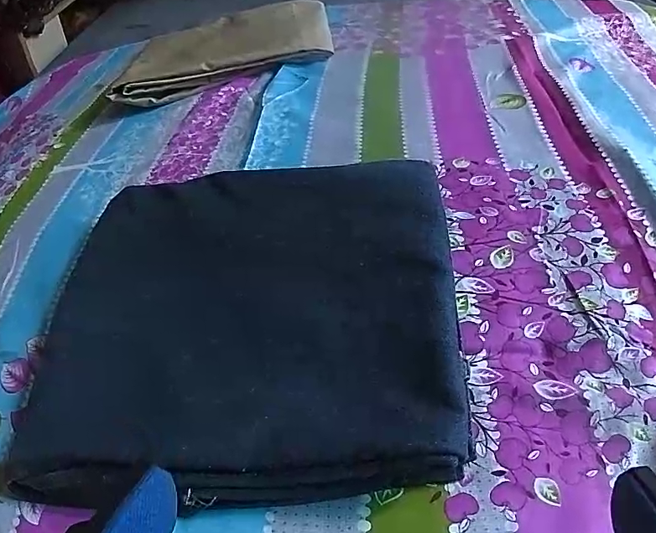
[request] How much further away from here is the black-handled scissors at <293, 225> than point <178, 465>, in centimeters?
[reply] No black-handled scissors in view
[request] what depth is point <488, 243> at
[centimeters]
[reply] 38.5 cm
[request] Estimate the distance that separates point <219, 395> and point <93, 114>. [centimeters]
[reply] 58.2 cm
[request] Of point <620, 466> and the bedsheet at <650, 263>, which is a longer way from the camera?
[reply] The bedsheet at <650, 263>
